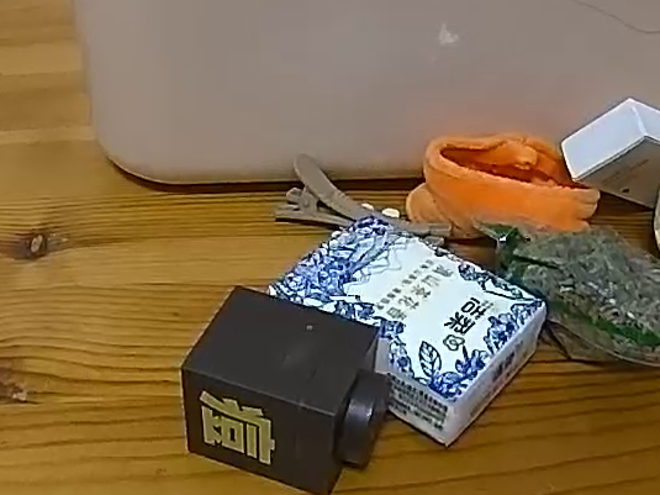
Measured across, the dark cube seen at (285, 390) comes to 0.048 metres.
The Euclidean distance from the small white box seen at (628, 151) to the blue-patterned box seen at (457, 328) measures 0.091 metres.
